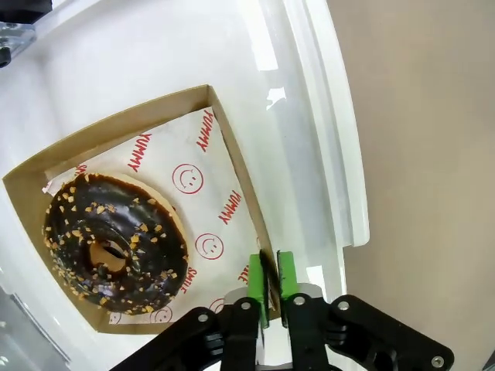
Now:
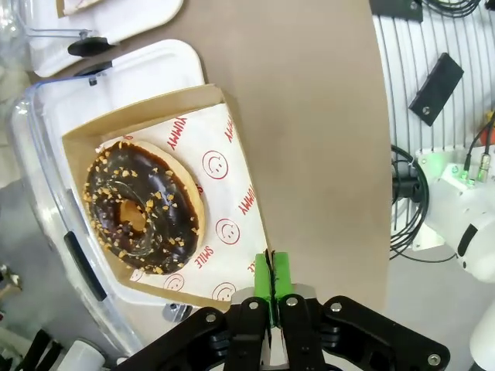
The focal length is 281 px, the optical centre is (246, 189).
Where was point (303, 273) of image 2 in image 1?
hidden
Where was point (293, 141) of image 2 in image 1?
[478, 177]
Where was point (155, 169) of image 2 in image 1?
moved
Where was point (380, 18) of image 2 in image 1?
out of view
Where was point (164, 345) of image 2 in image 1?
on the gripper
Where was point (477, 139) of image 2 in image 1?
out of view
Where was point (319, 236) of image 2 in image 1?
[467, 310]
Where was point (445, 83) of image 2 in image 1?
out of view
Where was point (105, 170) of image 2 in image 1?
moved
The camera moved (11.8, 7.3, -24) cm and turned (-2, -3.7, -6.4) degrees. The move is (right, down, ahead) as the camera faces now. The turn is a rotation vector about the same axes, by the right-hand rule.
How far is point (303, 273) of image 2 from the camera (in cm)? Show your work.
Same point in image 1: hidden, so can't triangulate
Depth ≈ 47.6 cm
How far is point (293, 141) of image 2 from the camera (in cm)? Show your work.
Same point in image 1: (478, 177)
Lens distortion: too large to triangulate
Depth ≈ 38.6 cm
